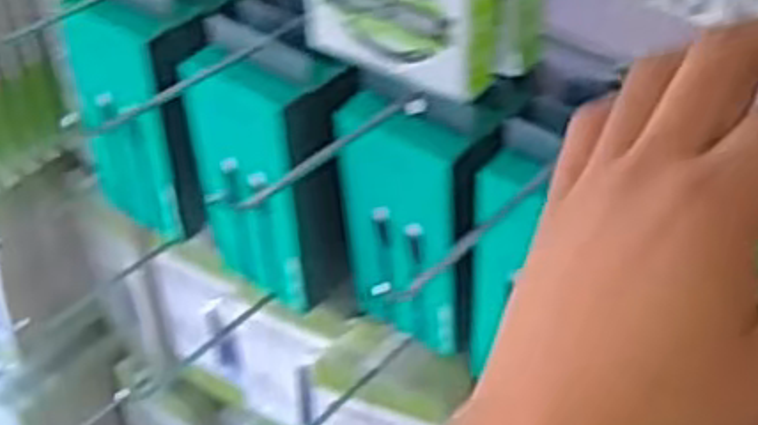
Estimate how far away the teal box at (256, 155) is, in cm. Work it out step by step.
Edges: (252, 0), (309, 310)
Real size: about 17.9 cm
Size in the image = sqrt((309 - 252)^2 + (310 - 0)^2) = 315 px
Focal length: about 1150 px
Depth = focal length * real size / size in the image = 1150 * 17.9 / 315 = 65.3 cm
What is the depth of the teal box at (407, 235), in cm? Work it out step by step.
Edges: (424, 98), (384, 323)
Real size: about 12.4 cm
Size in the image = sqrt((424 - 384)^2 + (323 - 98)^2) = 229 px
Depth = focal length * real size / size in the image = 1150 * 12.4 / 229 = 62.3 cm
